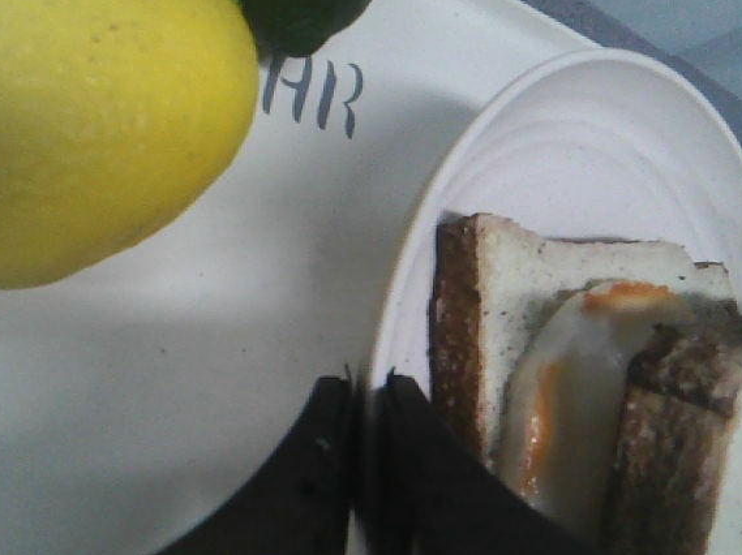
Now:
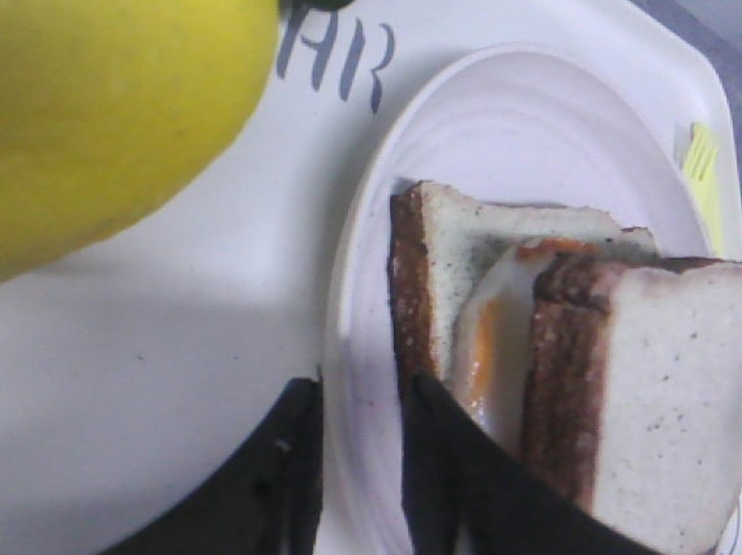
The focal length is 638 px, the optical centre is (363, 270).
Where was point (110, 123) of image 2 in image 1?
[139, 151]
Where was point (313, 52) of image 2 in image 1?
[293, 90]
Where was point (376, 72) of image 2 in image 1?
[348, 104]
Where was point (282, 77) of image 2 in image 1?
[267, 112]
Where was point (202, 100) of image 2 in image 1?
[206, 131]
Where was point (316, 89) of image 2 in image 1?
[297, 120]
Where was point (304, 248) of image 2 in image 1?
[295, 255]
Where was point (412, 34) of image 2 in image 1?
[380, 69]
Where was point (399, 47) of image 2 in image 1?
[368, 81]
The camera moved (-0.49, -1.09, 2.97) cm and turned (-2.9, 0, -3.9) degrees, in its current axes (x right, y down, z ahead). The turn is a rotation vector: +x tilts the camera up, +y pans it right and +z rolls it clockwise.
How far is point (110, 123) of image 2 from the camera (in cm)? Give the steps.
In image 1: (139, 151)
Lens distortion: small
Without the rotation = (139, 151) rotated by (2.9, 0, 3.9) degrees = (146, 102)
Shift in x = 146 − 110 = 36 px
Pixels from centre = 146 − 363 = -217 px
Depth = (focal length × move right − pixels from centre × move ahead) ÷ shift = (638 × (-0.49) − (-217) × 2.97) ÷ 36 = (-312.62 − (-644.49)) ÷ 36 = 331.87 ÷ 36 = 9.2 cm
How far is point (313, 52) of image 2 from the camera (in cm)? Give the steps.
In image 1: (293, 90)
Lens distortion: small
Without the rotation = (293, 90) rotated by (2.9, 0, 3.9) degrees = (306, 50)
Shift in x = 306 − 313 = -7 px, too small to triangulate
Estimated depth ≈ 18.7 cm
